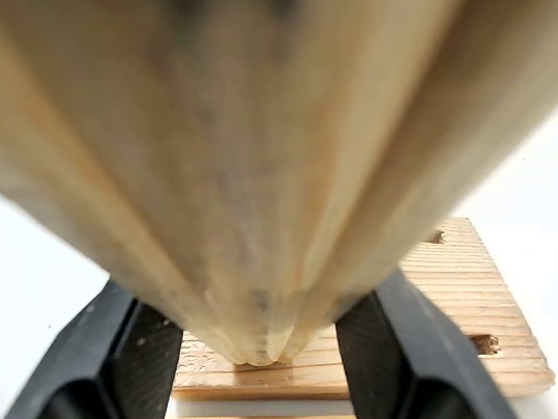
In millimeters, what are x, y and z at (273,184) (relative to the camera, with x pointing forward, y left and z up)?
(48, 1, 4)

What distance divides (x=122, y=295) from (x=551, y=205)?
41.4 cm

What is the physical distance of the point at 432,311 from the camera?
0.214ft

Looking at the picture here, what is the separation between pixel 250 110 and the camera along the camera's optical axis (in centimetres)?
4.1

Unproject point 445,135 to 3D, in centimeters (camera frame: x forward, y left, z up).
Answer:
(4.6, -2.4, 1.1)

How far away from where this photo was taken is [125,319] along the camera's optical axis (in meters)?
0.06

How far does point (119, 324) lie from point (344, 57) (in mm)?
61

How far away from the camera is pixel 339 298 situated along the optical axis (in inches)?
2.67

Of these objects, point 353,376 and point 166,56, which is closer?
point 166,56

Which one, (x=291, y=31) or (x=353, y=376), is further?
(x=353, y=376)

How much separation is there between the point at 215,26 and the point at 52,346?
0.07 meters

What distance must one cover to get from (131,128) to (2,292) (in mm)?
237

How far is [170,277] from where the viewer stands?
5.9cm

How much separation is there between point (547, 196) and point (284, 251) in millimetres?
405

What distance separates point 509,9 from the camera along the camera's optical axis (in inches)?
1.51

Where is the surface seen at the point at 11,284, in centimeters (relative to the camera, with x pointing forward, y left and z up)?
(20.4, 18.1, -5.1)

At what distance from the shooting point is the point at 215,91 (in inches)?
1.57

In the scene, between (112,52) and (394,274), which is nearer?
(112,52)

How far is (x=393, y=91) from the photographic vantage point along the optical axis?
0.140 feet

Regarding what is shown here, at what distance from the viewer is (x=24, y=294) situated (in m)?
0.20

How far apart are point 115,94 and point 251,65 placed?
1.8 centimetres
